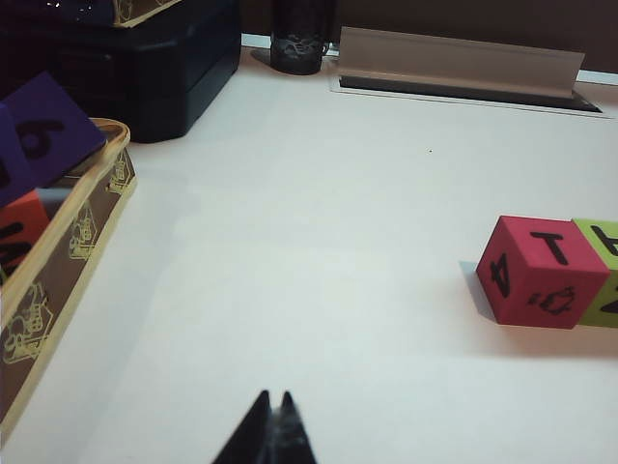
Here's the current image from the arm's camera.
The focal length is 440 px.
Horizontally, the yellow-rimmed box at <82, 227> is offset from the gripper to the left.
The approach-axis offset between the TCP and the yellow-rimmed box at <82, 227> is 17.4 centimetres.
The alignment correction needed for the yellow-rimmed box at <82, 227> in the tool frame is 13.7 centimetres to the left and 5.0 centimetres down.
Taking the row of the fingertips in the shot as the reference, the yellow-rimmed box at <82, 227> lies above it.
